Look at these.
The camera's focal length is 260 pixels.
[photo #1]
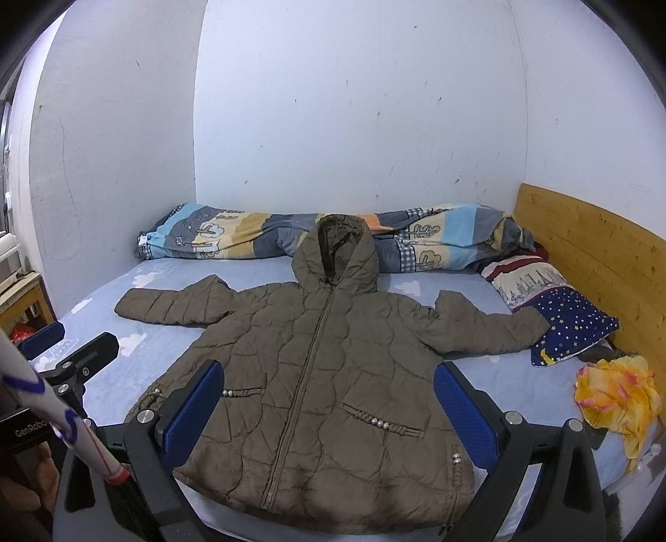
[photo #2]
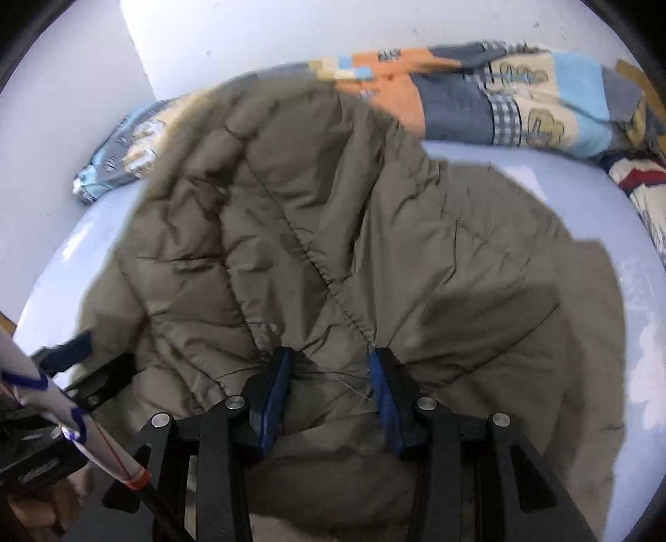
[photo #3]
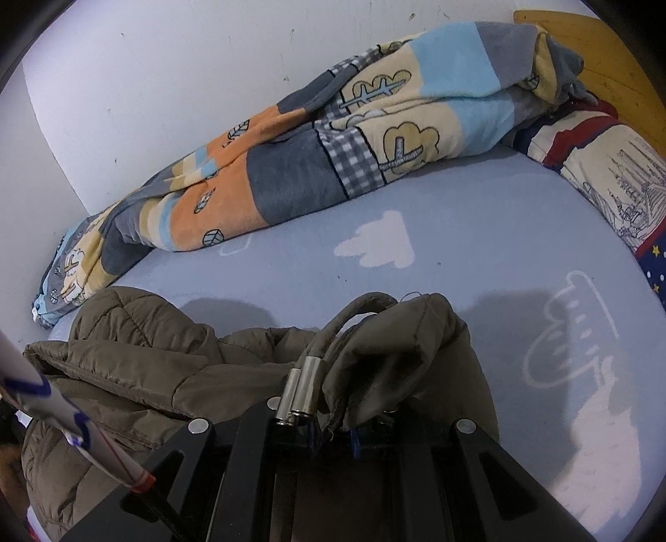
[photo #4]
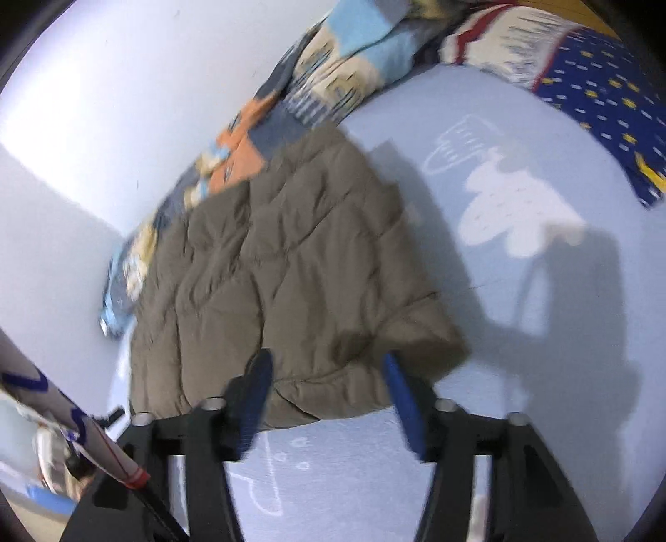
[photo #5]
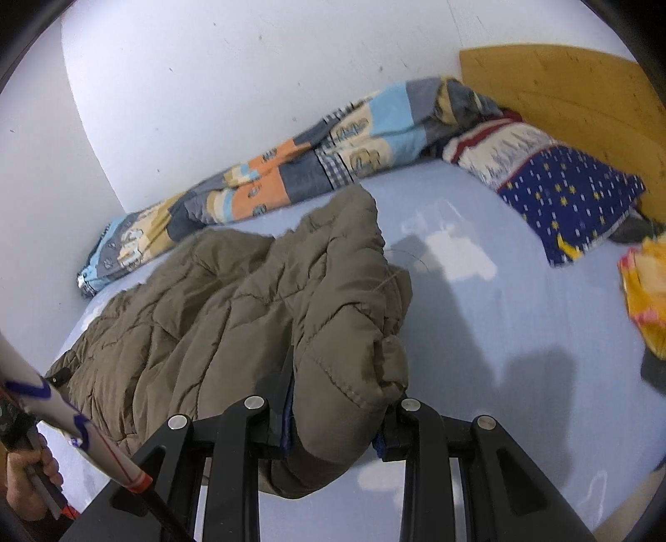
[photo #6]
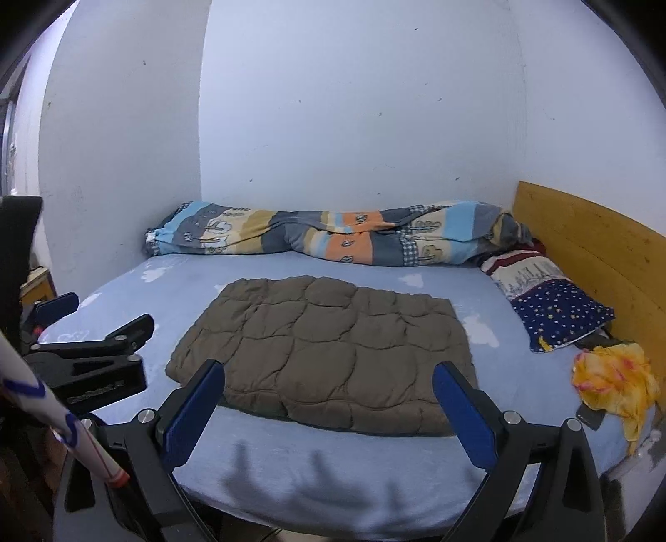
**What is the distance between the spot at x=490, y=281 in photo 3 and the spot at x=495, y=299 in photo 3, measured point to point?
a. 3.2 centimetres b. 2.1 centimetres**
b

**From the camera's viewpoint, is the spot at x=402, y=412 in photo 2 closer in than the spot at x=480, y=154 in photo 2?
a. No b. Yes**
b

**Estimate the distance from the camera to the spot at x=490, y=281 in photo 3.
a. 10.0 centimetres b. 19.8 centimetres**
b

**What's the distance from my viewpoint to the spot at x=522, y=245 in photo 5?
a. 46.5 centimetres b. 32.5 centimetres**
b

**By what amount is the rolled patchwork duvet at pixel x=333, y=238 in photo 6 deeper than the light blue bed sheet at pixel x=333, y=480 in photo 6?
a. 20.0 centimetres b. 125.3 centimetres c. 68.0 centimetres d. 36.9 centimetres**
c

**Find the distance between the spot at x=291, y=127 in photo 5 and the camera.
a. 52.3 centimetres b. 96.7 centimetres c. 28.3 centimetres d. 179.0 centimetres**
b

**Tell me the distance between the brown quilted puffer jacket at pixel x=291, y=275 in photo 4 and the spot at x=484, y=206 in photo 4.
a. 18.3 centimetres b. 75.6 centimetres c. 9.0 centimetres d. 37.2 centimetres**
a

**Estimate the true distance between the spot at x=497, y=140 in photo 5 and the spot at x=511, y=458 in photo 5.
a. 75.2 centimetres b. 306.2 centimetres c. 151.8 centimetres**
a

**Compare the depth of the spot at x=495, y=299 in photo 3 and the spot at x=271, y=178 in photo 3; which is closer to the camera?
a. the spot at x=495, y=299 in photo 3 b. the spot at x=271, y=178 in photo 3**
a

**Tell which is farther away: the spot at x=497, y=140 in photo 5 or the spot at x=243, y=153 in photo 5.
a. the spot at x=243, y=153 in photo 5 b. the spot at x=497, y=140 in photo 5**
a

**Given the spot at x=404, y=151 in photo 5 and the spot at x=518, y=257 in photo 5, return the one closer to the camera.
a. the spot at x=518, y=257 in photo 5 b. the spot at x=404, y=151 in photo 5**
a

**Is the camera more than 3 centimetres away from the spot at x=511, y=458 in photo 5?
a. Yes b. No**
a

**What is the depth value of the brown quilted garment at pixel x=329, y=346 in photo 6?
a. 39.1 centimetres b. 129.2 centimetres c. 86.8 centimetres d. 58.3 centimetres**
a

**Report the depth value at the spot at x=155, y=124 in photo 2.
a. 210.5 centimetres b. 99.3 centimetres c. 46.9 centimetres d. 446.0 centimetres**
c

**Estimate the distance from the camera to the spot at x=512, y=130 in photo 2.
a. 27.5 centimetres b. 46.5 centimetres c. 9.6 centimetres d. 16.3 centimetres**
a

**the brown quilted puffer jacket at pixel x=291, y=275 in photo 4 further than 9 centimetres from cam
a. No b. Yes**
b

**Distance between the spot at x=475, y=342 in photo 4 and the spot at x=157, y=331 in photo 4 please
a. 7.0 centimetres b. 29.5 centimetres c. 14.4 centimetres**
b

